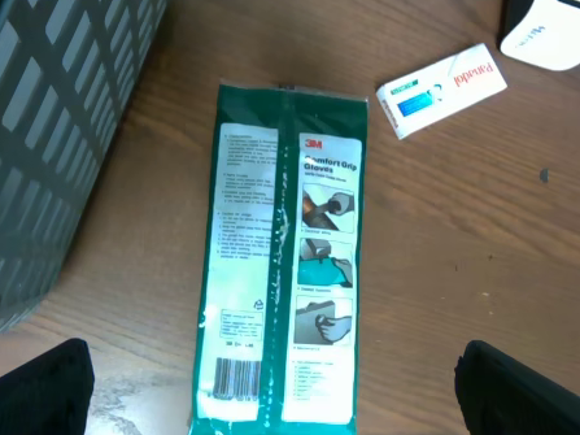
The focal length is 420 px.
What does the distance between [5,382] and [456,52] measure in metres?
0.475

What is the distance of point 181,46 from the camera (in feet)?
1.242

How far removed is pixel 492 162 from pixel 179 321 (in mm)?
335

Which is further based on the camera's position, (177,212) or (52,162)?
(177,212)

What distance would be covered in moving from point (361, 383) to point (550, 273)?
0.221 m

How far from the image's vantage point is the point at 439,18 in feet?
1.453

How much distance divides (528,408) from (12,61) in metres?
0.162

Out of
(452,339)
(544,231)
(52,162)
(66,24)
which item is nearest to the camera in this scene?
(66,24)

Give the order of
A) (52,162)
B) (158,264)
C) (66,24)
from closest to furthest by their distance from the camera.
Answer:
(66,24) < (52,162) < (158,264)

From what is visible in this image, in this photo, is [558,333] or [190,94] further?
[558,333]

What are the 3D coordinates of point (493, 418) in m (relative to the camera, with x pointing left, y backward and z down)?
(-0.040, -0.083, 0.039)

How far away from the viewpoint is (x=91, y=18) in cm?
18.0

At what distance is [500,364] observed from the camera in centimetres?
8.2

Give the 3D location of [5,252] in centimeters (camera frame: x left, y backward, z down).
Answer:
(12.8, -18.2, 1.6)

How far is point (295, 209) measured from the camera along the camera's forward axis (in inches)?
14.12

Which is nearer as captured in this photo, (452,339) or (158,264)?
(158,264)

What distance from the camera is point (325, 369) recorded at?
34.4 centimetres

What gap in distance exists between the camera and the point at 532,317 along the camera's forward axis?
1.348 feet

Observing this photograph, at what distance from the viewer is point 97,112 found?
9.61 inches

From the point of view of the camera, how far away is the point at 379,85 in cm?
41.5

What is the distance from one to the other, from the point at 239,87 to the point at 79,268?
20.8 cm

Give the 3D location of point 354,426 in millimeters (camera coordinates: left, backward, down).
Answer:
(-53, -350, 173)

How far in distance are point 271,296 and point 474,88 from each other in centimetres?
27.7
